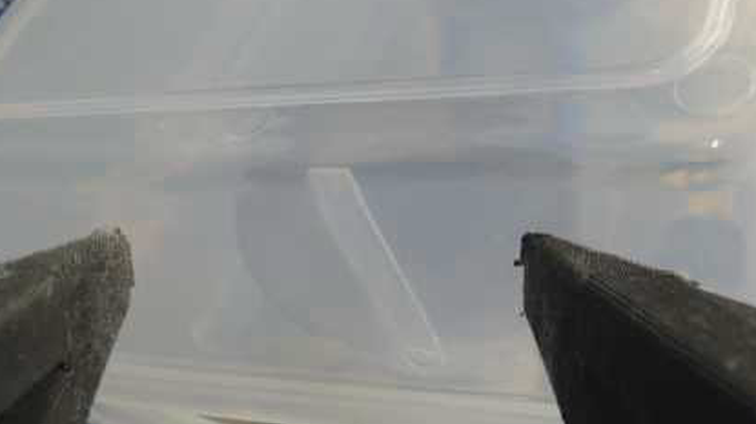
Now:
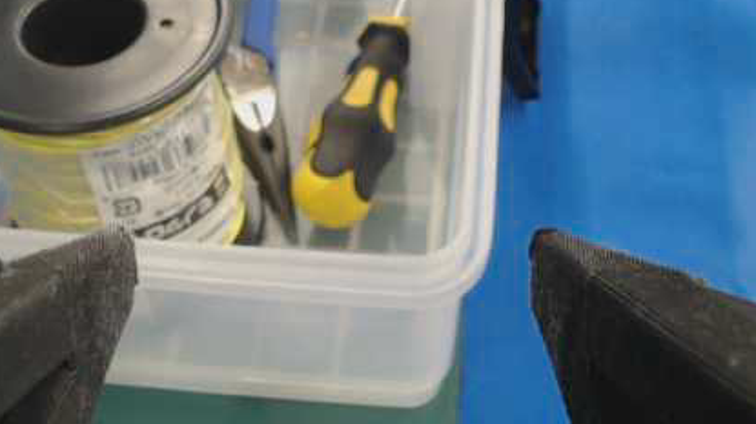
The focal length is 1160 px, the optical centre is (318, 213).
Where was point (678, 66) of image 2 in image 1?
out of view
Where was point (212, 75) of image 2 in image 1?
hidden
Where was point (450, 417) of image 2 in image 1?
out of view
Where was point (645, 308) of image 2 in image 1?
on the gripper
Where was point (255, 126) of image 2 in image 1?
hidden
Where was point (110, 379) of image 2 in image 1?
out of view
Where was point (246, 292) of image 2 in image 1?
out of view
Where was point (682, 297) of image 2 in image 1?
on the gripper
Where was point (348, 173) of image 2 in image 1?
hidden
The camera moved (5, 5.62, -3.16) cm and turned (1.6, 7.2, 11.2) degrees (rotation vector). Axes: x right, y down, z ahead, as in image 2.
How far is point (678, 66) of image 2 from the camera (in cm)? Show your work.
Match in image 1: out of view, so can't triangulate
Depth ~ 41.2 cm
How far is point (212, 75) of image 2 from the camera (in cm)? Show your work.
Match in image 1: hidden, so can't triangulate
Depth ~ 31.2 cm
